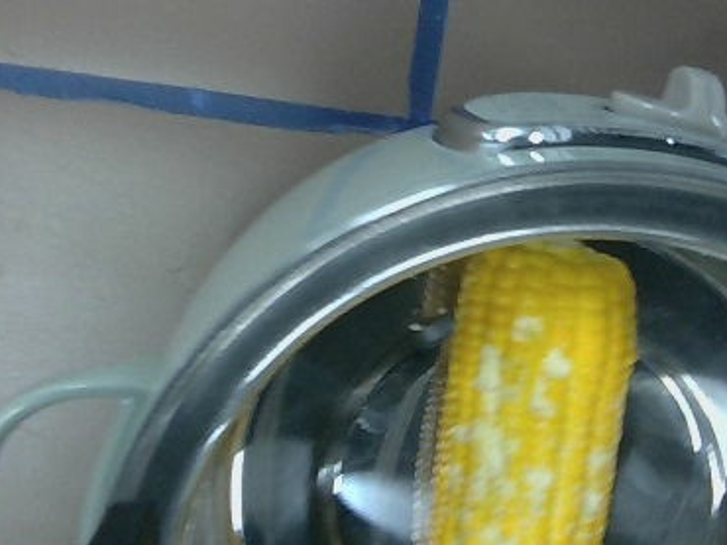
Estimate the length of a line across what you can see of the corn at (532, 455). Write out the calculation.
True size ≈ 5.0 cm
Edge pixels: (436, 443), (614, 466)
Apparent size = √((614 − 436)² + (466 − 443)²) = 179 px
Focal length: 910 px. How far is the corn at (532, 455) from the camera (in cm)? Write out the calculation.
Distance from the camera = focal length × true size / apparent size = 910 × 5.0 / 179 = 25.4 cm
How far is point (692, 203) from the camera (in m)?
0.201
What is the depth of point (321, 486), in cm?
29.4
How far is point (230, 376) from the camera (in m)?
0.203
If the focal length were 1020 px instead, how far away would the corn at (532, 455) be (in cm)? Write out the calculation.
Distance from the camera = focal length × true size / apparent size = 1020 × 5.0 / 179 = 28.5 cm
